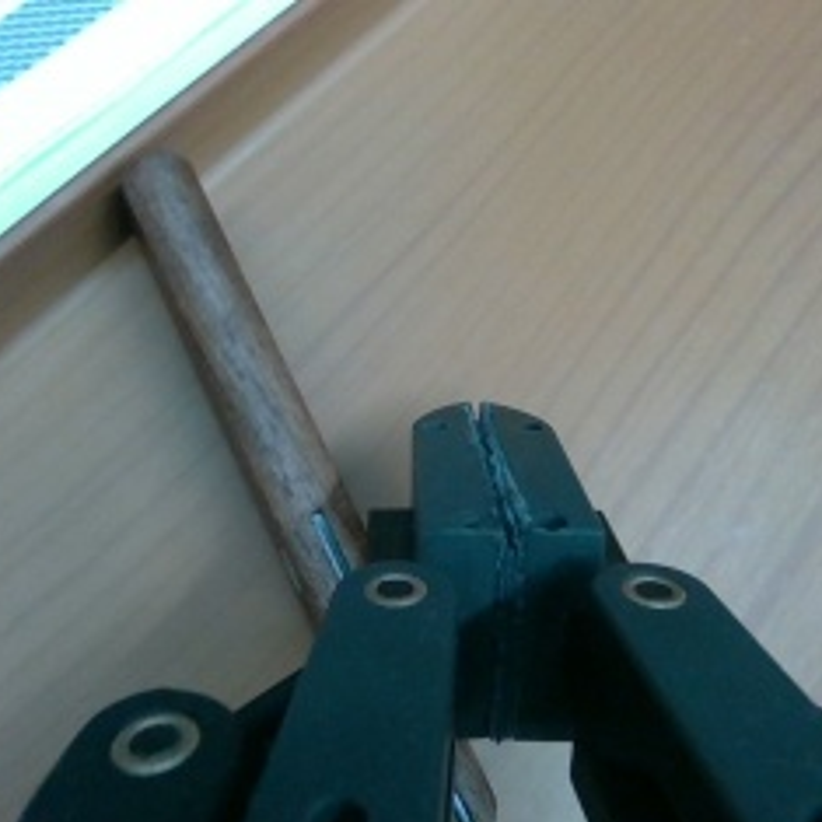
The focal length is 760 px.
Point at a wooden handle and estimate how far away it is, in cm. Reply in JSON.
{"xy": [253, 390], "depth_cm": 10.4}
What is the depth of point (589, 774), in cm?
7.4
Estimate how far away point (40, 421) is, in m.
0.11
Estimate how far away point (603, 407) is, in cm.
12.4
